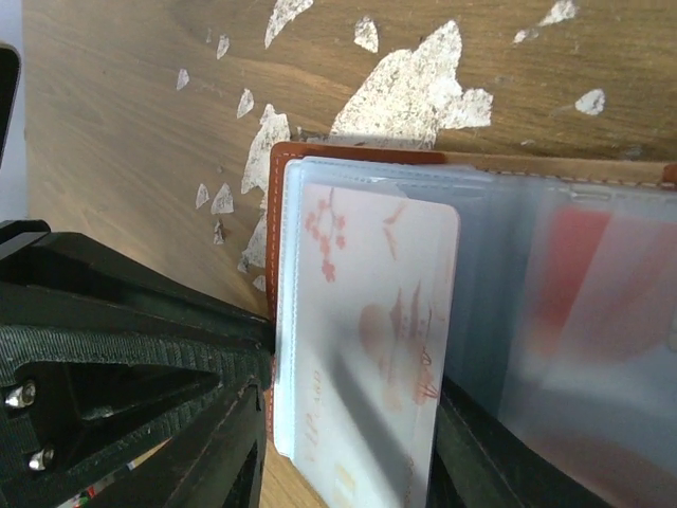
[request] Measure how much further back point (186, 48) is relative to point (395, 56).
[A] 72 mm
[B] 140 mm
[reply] A
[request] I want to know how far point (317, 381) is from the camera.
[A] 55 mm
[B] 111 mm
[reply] B
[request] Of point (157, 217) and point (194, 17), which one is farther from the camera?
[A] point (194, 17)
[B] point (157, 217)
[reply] B
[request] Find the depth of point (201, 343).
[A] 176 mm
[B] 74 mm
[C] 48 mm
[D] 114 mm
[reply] D
